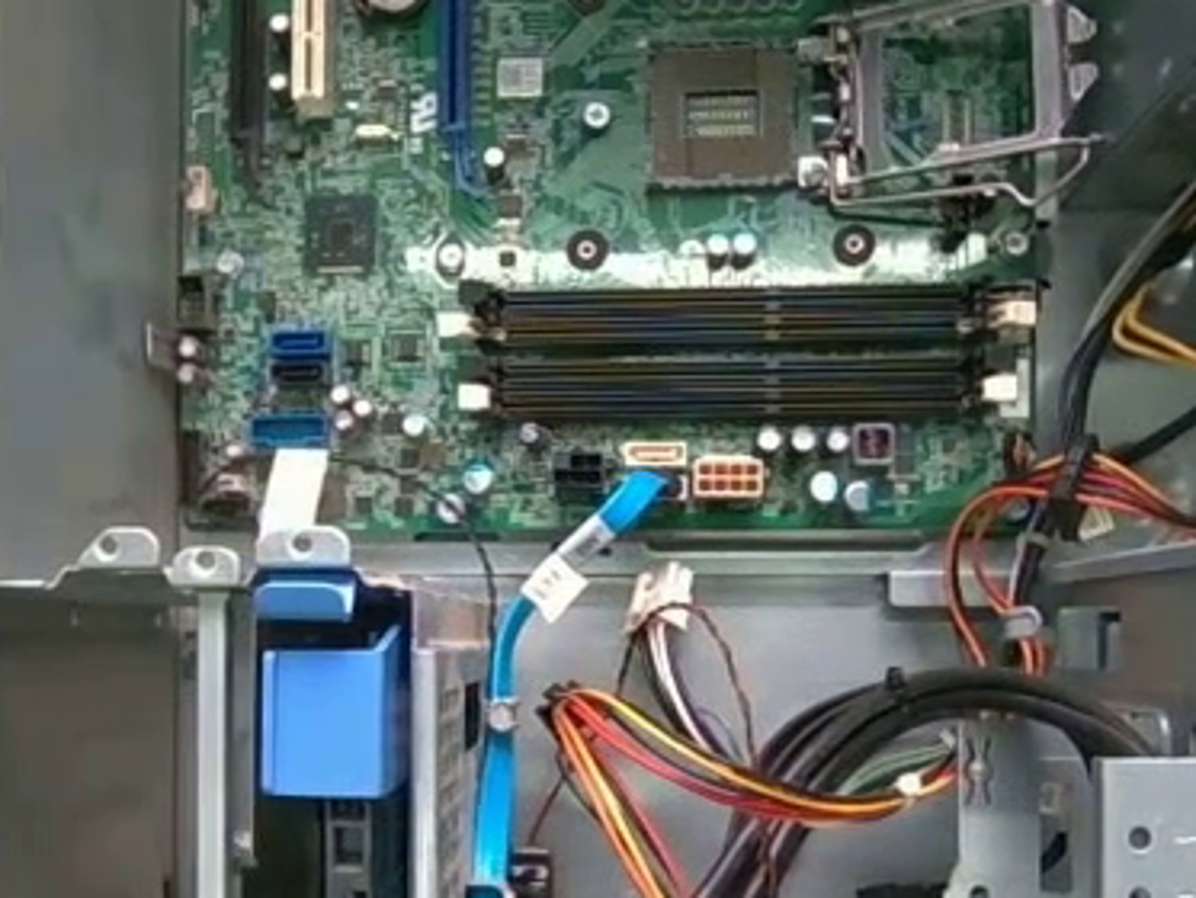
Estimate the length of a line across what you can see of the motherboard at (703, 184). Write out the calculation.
Actual size ≈ 23.8 cm
Opposite edges: (187, 184), (1040, 184)
Size in pixels = 1040 − 187 = 853 px
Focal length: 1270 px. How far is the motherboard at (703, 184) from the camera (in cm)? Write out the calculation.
Distance from the camera = focal length × actual size / size in pixels = 1270 × 23.8 / 853 = 35.4 cm
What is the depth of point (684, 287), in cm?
35.3
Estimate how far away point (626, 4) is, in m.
0.36
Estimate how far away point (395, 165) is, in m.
0.37
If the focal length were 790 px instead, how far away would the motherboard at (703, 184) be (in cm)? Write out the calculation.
Distance from the camera = focal length × actual size / size in pixels = 790 × 23.8 / 853 = 22.0 cm
